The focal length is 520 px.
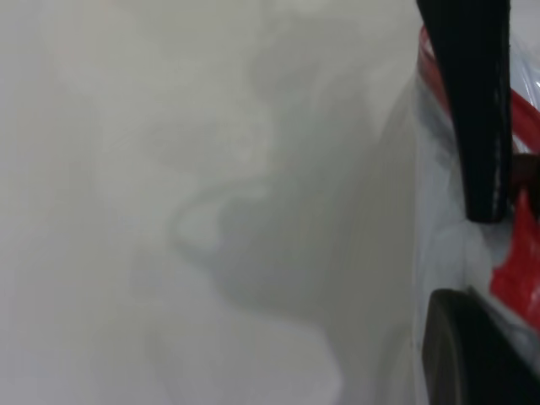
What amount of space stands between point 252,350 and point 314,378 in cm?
3.5

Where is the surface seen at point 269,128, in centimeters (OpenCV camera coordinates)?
(-0.4, -5.3, 34.1)

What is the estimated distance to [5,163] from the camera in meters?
0.33

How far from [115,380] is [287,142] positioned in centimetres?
17.4

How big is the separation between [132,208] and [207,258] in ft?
0.19

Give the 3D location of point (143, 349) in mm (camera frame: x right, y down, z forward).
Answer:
(-71, 75, 277)

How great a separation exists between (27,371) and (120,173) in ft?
0.41

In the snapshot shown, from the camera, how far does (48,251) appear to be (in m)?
0.30

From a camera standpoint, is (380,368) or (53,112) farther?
(53,112)

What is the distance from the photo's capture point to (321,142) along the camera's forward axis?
0.34 metres

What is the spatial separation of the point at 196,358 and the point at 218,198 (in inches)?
3.78

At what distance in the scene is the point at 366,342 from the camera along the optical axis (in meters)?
0.28

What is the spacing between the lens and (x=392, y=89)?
35.3 cm

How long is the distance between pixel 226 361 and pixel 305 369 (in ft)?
0.14

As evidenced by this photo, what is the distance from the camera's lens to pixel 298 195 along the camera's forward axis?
31.8cm

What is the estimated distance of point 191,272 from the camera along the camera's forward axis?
29.6cm

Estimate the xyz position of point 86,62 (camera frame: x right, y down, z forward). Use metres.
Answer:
(-0.134, -0.104, 0.370)

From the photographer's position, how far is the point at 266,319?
0.28 m

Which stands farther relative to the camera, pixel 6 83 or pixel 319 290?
pixel 6 83

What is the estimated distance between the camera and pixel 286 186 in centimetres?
32.1
